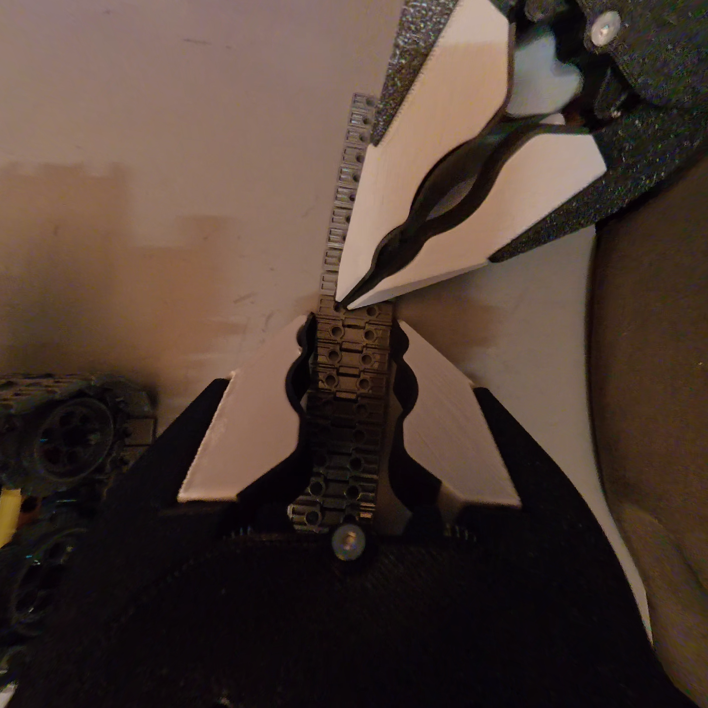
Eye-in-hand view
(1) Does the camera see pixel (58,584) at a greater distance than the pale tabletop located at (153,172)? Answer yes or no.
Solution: No
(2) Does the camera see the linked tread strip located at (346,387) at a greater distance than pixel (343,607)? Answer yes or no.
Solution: Yes
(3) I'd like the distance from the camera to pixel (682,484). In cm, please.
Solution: 12.3
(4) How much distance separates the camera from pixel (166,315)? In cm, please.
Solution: 14.8
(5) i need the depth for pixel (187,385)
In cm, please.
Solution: 14.3
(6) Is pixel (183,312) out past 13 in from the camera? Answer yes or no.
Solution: No
